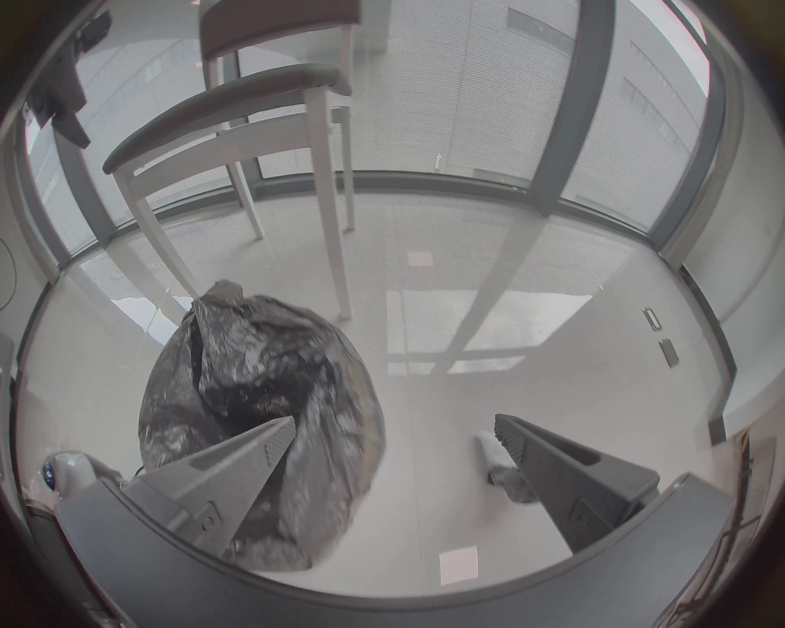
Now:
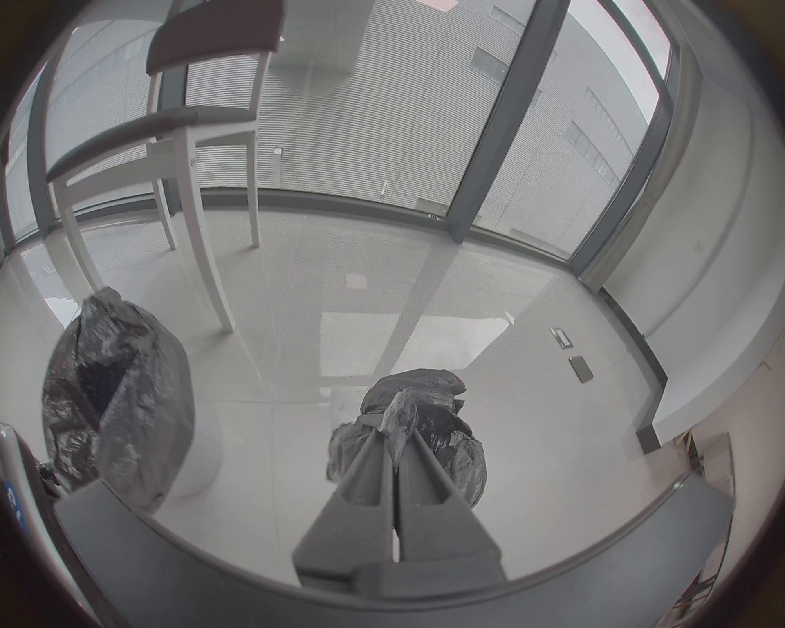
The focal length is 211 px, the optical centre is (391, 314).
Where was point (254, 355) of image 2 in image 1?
[379, 340]
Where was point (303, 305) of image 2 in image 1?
[418, 287]
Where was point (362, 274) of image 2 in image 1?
[466, 252]
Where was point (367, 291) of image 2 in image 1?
[475, 270]
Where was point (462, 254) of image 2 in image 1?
[549, 228]
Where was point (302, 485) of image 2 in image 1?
[446, 471]
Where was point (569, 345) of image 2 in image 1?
[659, 327]
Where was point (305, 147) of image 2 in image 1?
[380, 124]
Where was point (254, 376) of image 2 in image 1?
[384, 363]
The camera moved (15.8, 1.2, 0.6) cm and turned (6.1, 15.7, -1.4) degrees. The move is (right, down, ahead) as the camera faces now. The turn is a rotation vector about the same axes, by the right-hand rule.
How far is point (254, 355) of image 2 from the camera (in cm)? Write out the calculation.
Same point in image 1: (379, 340)
Lens distortion: too large to triangulate
Estimated depth ~ 42.0 cm
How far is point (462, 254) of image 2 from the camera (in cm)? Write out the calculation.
Same point in image 1: (549, 228)
Lens distortion: too large to triangulate
Estimated depth ~ 106.5 cm
